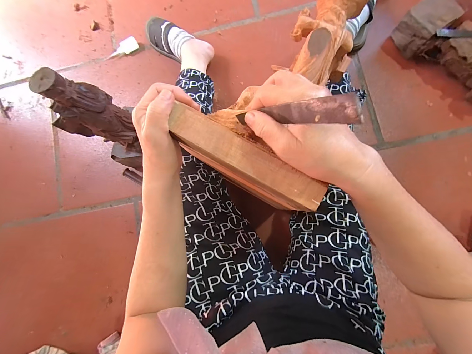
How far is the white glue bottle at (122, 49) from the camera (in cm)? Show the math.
Opposite edges: (106, 59), (136, 41)
Real span ≈ 12.5 cm
Span in pixels = √((136 - 106)² + (59 - 41)²) = 35 px
Focal length ≈ 210 px
Depth = focal length × real span / span in pixels = 210 × 12.5 / 35 = 75.0 cm
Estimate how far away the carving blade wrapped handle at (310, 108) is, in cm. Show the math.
Opposite edges: (260, 111), (360, 103)
Real span ≈ 8.9 cm
Span in pixels = √((360 - 260)² + (111 - 103)²) = 100 px
Depth = focal length × real span / span in pixels = 210 × 8.9 / 100 = 18.7 cm
